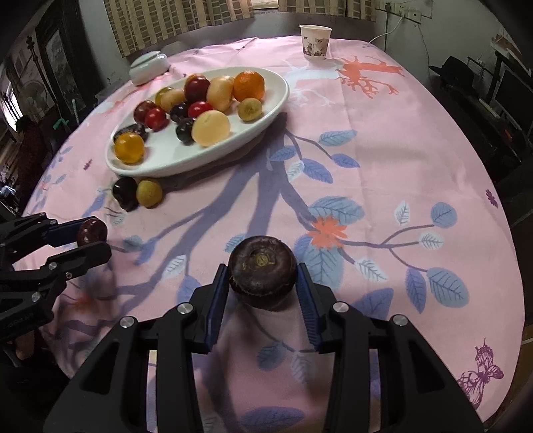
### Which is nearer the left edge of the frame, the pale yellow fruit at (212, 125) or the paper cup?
the pale yellow fruit

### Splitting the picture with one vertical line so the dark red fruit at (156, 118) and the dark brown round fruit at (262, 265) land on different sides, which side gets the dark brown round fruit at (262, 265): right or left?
right

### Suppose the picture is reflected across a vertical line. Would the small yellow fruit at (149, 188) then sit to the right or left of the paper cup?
right

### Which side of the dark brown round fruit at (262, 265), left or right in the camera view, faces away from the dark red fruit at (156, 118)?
right

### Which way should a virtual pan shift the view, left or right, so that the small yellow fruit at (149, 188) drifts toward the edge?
right

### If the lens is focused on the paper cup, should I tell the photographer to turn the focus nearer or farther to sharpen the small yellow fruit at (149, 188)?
nearer

